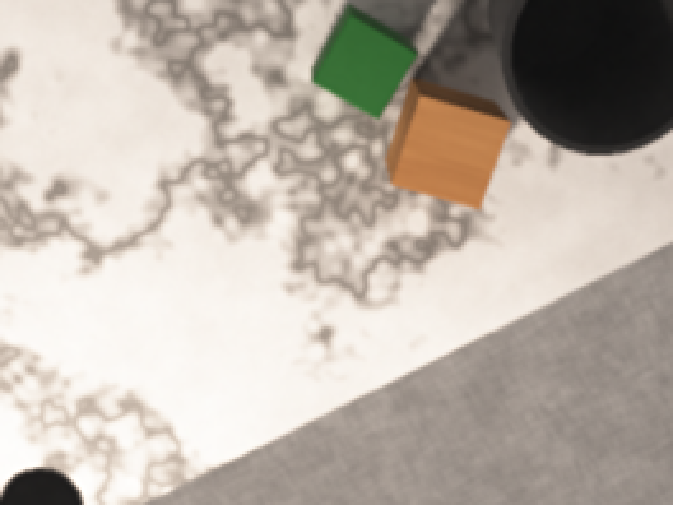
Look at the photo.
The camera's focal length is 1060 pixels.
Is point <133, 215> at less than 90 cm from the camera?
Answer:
Yes
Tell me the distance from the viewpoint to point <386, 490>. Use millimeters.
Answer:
1255 mm
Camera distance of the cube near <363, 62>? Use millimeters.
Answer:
402 mm
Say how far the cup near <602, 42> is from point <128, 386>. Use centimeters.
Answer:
25.4 cm
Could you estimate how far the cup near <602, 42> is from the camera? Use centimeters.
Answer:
41.9 cm
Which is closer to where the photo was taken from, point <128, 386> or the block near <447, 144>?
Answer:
The block near <447, 144>
